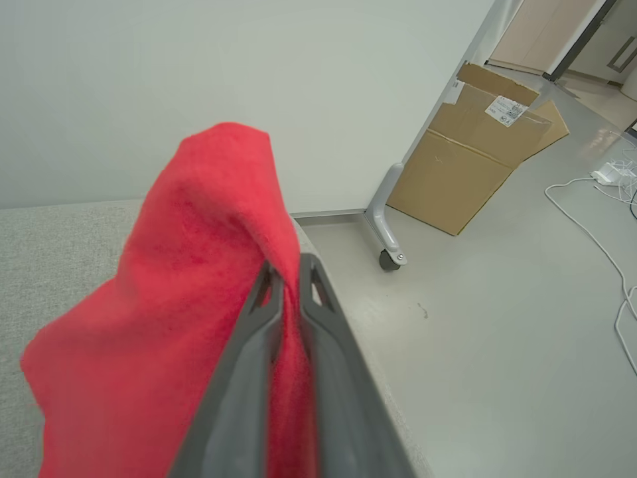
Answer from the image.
i need the depth for the spot at pixel <630, 117>
It's about 324.1 centimetres away.
i need the depth for the wheel @ <387, 261>
It's about 96.9 centimetres away.
i need the depth for the floor @ <517, 385>
It's about 85.3 centimetres away.
i need the depth for the spot at pixel <24, 243>
It's about 27.7 centimetres away.
